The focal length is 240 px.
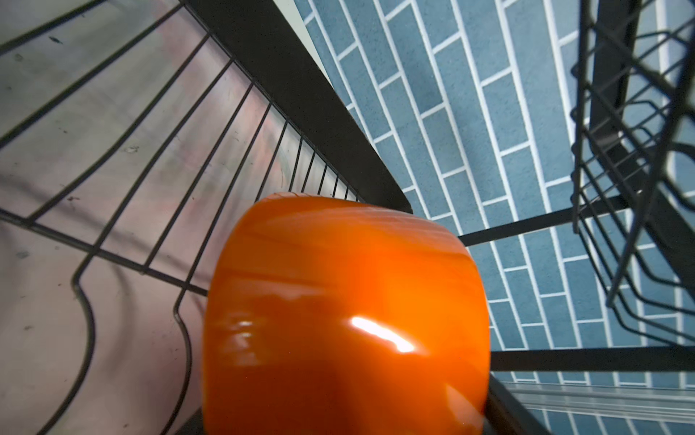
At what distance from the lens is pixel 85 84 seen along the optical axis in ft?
0.391

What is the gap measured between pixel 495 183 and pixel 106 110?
0.415m

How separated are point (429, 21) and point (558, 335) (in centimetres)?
52.8

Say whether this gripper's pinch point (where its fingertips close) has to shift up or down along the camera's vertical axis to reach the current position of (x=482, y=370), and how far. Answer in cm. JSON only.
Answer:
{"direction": "up", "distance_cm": 1.9}

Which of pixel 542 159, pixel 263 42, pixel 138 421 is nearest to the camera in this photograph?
pixel 138 421

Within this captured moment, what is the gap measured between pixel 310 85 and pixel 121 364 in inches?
7.28

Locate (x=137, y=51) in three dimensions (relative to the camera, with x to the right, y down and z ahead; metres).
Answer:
(-0.126, -0.096, 0.142)

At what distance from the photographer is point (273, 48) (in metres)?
0.166

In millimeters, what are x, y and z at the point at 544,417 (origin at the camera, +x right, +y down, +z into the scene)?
(385, 356, 492)

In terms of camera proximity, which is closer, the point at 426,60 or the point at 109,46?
the point at 109,46

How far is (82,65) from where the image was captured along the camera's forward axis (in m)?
0.120

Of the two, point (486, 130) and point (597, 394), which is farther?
point (597, 394)

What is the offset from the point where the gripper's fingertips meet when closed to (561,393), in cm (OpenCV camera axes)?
(41.8, 26.0, 39.4)

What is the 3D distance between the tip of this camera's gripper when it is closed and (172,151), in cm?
14.6

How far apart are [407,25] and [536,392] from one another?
2.216 feet

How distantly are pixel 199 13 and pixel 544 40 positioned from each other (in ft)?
1.140

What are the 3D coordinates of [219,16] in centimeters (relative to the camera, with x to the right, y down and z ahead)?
(-8.6, -12.6, 15.7)

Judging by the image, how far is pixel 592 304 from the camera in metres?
0.398

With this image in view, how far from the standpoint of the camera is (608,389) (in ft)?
1.492

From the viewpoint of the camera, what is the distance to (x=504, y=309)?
0.460m

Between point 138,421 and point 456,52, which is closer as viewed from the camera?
point 138,421

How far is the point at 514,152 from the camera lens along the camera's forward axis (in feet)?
1.114

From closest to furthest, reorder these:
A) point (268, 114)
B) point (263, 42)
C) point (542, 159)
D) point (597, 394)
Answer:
point (263, 42)
point (268, 114)
point (542, 159)
point (597, 394)

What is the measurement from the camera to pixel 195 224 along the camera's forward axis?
0.464 feet

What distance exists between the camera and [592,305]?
399 mm

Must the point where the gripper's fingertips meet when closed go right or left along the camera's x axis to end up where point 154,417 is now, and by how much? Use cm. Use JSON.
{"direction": "left", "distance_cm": 8.8}
